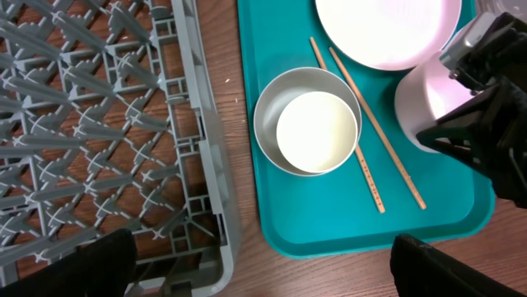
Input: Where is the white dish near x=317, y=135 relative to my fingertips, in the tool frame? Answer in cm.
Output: right: 5.1 centimetres, then down: 2.8 centimetres, then forward: 16.3 centimetres
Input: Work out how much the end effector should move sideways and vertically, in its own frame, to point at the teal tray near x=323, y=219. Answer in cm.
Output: right: 7.6 centimetres, then down: 15.8 centimetres
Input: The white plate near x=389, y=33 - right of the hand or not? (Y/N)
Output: Y
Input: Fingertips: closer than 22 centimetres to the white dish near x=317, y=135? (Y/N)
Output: Y
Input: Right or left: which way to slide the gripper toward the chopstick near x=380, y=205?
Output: right
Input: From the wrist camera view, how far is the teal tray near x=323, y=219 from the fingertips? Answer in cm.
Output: 26.3 centimetres
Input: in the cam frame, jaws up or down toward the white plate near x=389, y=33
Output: up
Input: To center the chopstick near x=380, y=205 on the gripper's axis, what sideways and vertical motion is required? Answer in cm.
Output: right: 14.9 centimetres, then down: 14.2 centimetres
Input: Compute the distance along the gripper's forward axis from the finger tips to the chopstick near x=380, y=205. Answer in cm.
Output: 20.6 centimetres
